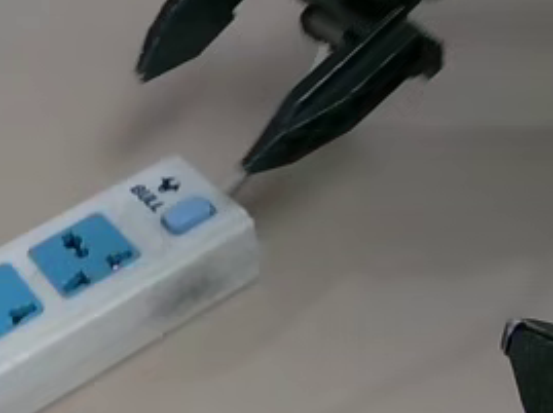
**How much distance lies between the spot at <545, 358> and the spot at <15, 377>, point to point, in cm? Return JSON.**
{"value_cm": 20.6}

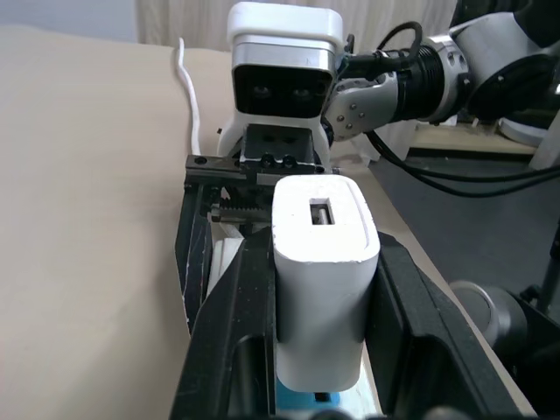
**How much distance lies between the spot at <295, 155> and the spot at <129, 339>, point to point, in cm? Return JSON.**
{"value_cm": 11.9}

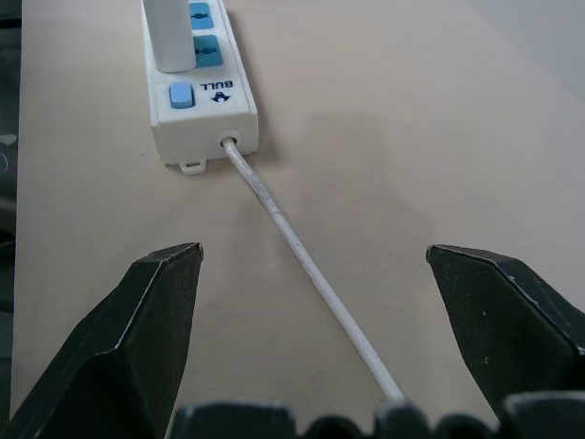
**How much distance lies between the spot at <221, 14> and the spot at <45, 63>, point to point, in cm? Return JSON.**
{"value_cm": 13.7}

